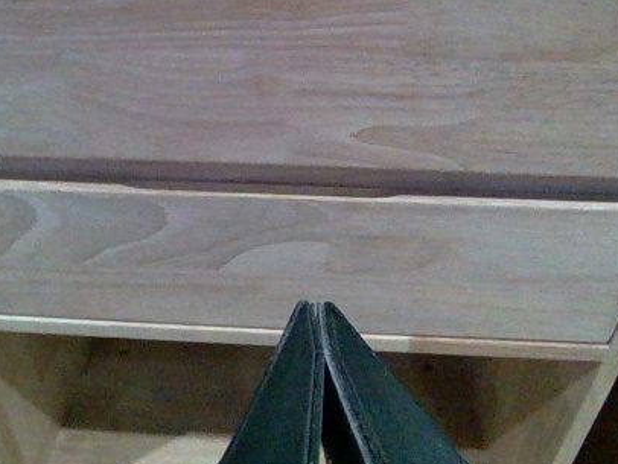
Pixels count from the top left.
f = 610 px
<question>What's the z-distance of the surface at (25, 265) from the camera?</question>
<answer>approximately 461 millimetres</answer>
<question>Kindly provide the distance between the surface at (364, 55) and the surface at (2, 358).</question>
<answer>approximately 521 millimetres</answer>
<question>Tell me how much more distant the surface at (547, 335) is than the surface at (169, 116).</question>
<answer>approximately 116 millimetres</answer>
